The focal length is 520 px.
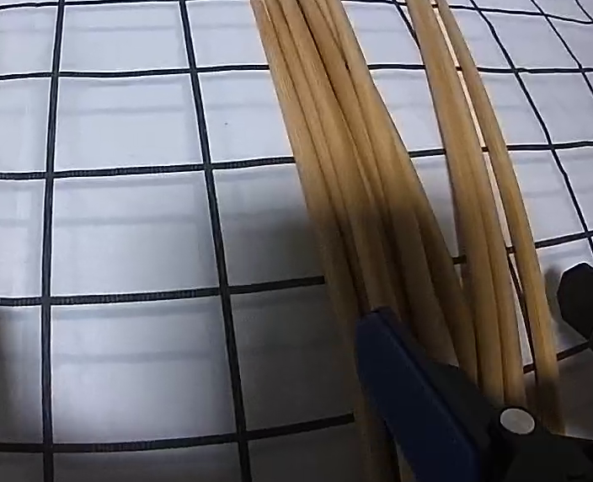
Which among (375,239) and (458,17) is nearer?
(375,239)

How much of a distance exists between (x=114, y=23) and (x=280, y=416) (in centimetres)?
14.4

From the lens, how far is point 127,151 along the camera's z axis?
0.483ft

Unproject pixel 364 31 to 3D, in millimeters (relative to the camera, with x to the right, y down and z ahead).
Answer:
(30, -81, 195)

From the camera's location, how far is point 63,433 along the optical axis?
0.364ft

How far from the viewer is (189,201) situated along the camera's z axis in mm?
146

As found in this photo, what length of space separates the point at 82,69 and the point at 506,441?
0.528ft

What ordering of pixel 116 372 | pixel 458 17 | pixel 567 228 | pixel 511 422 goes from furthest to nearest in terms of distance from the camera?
pixel 458 17, pixel 567 228, pixel 116 372, pixel 511 422

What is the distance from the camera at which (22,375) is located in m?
0.11

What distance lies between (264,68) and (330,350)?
9.8cm

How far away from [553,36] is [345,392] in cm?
20.7

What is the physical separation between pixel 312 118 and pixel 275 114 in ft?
0.04

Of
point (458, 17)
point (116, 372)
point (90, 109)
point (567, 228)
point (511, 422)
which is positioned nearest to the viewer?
point (511, 422)

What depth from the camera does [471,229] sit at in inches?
6.39

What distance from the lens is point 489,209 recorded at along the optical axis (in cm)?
16.6

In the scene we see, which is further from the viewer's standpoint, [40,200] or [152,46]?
[152,46]

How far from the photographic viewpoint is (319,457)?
0.411 feet

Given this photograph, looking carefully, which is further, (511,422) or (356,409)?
(356,409)

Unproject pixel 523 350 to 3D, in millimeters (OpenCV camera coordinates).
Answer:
(74, 36, 152)

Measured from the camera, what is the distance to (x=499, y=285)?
6.13 inches

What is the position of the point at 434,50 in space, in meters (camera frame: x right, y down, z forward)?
(0.059, -0.073, 0.195)

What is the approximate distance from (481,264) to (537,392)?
0.05m

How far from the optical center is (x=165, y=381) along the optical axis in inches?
4.87
